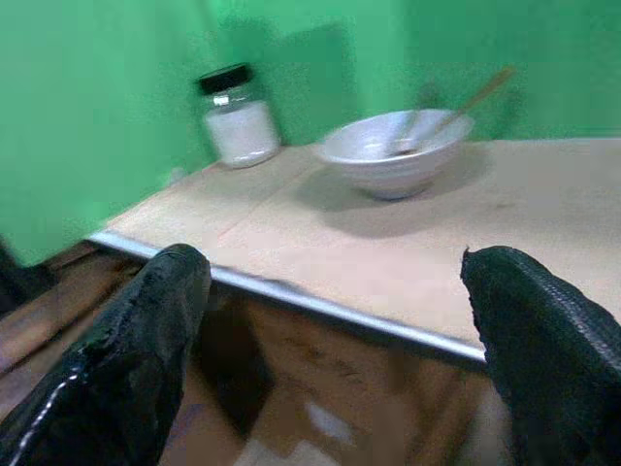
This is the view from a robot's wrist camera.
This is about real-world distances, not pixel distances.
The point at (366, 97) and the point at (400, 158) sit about 22.9 centimetres from each other.
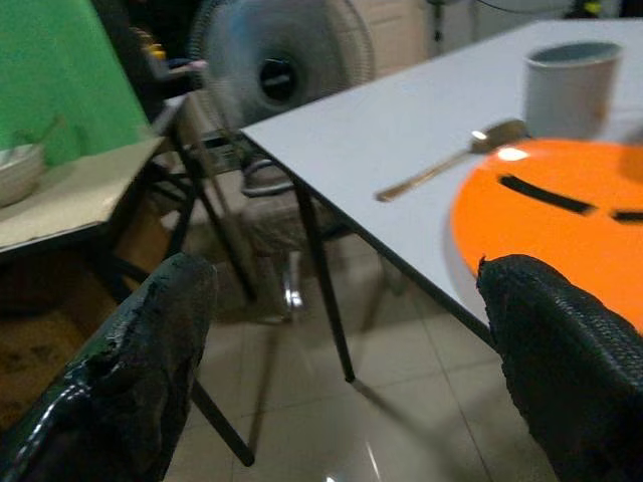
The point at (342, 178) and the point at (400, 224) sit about 12.0 centimetres from each other.
